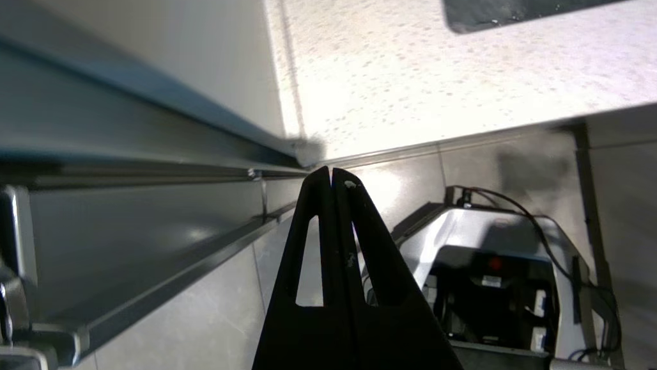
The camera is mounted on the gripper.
Can you tell me which is farther away, the spot at pixel [312, 33] or the spot at pixel [648, 242]?

The spot at pixel [648, 242].

So how far is the spot at pixel [519, 43] from the spot at pixel [648, 242]? A rough figure will do.

34 in.

Looking at this photo, what's the depth of the spot at pixel [635, 178]? A rough figure will do.

40 in.

How far apart, point to point, are the spot at pixel [312, 33] and the spot at pixel [635, 178]? A rough figure will do.

37 in.

Are the camera and the spot at pixel [613, 175] separated by more than 100 in?

No.

Out of the spot at pixel [605, 126] and the spot at pixel [519, 43], which one is the farther away?

The spot at pixel [605, 126].

Distance of the spot at pixel [599, 323] from the lens? A rough figure will do.

42 in.

